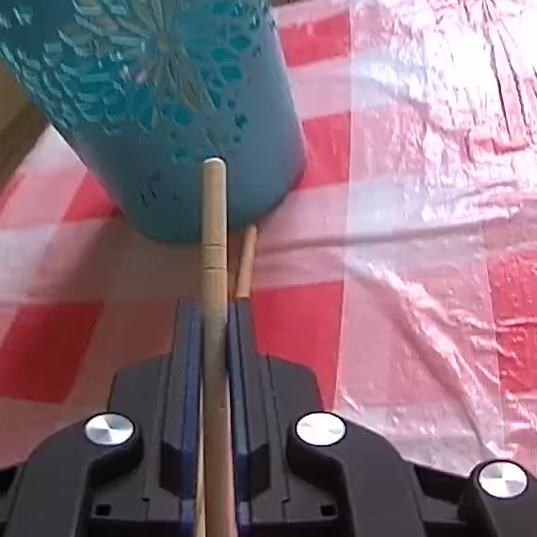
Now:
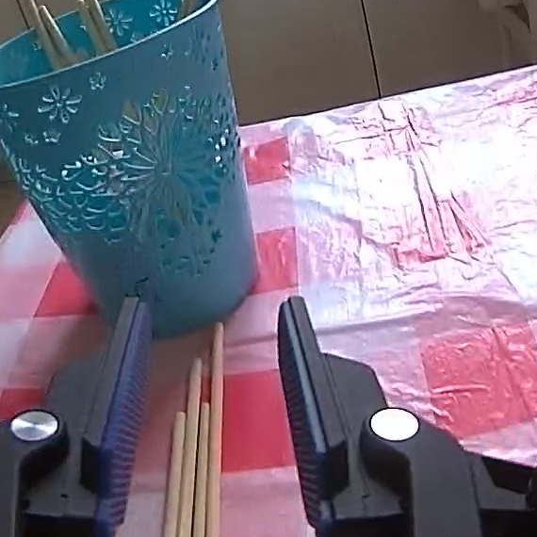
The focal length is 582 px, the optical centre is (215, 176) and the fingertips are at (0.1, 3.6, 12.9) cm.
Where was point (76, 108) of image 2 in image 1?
out of view
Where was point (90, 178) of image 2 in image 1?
[75, 59]
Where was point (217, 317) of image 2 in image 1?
[249, 220]
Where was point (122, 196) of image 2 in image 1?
[114, 78]
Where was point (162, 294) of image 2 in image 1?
[179, 191]
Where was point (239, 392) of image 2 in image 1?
[273, 311]
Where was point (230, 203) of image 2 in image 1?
[256, 80]
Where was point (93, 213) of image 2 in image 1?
[86, 100]
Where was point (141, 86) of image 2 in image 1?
out of view
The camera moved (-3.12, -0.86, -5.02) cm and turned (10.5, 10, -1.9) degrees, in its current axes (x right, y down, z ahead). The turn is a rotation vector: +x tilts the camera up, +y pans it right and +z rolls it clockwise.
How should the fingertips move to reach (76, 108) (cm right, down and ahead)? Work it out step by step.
Match in image 1: out of view, so can't triangulate
Depth ≈ 22.7 cm
Right of the camera = (x - centre x) · depth / focal length = (76 - 215) · 22.7 / 582 = -5.4 cm
Down from the camera = (y - centre y) · depth / focal length = (108 - 176) · 22.7 / 582 = -2.7 cm
From the fingertips = (right, down, depth) - fingertips = (-5.4, -2.7, 22.7) - (0.1, 3.6, 12.9) = (-5.5, -6.3, 9.8) cm
Would closing now pinch that exact spot? no
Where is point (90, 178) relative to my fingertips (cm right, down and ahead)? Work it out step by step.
Match in image 1: (75, 59)
Lens distortion: small
Corrected for the turn = (75, 59) rotated by (-10.5, -10, 1.9) degrees = (-32, 157)
Parallax in x = -32 - 90 = -122 px
Pixels from centre = -32 - 215 = -247 px
Depth = (focal length · move right - pixels from centre · move ahead) / parallax = (582 · (-3.12) - (-247) · (-5.02)) / (-122) = (-1815.84 - 1239.94) / (-122) = -3055.78 / (-122) = 25.0 cm
Right of the camera = (x - centre x) · depth / focal length = (90 - 215) · 25.0 / 582 = -5.4 cm
Down from the camera = (y - centre y) · depth / focal length = (178 - 176) · 25.0 / 582 = 0.1 cm
From the fingertips = (right, down, depth) - fingertips = (-5.4, 0.1, 25.0) - (0.1, 3.6, 12.9) = (-5.5, -3.5, 12.1) cm
Would closing now pinch that exact spot? no
